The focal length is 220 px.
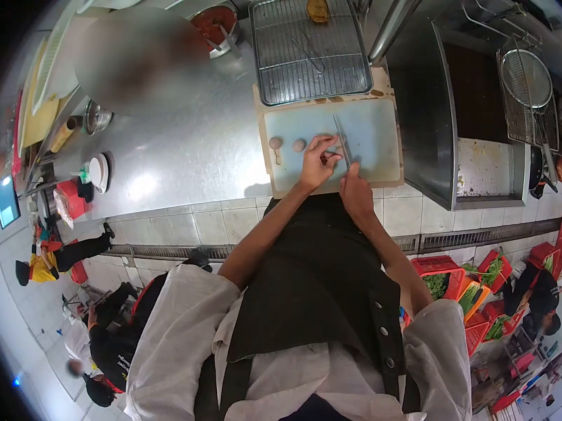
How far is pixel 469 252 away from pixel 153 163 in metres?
2.251

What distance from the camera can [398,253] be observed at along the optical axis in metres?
0.424

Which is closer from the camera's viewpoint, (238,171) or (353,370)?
(353,370)

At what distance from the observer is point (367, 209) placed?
1.547 feet

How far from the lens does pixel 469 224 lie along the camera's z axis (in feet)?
4.020

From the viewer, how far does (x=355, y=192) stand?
1.583 feet

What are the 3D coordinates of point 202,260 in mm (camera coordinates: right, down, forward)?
(-654, 404, 1678)

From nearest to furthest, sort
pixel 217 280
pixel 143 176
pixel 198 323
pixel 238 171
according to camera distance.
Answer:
pixel 198 323, pixel 217 280, pixel 238 171, pixel 143 176

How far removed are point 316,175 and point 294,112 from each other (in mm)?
194

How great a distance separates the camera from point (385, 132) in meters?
0.498

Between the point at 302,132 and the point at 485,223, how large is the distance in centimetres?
173.3

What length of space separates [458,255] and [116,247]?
3.831 meters

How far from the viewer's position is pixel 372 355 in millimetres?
187

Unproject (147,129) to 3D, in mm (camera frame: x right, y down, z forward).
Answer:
(-516, -307, 670)

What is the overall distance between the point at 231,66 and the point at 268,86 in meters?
0.152

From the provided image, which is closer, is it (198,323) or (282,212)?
(198,323)

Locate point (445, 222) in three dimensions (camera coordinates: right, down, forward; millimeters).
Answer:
(1226, 80, 1278)

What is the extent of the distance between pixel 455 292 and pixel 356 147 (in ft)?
5.214

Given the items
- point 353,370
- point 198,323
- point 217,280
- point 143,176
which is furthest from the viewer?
point 143,176

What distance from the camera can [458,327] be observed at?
23.2 centimetres

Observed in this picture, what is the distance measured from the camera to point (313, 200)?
61.2 cm

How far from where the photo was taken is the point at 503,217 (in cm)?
110.1

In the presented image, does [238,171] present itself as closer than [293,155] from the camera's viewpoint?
No
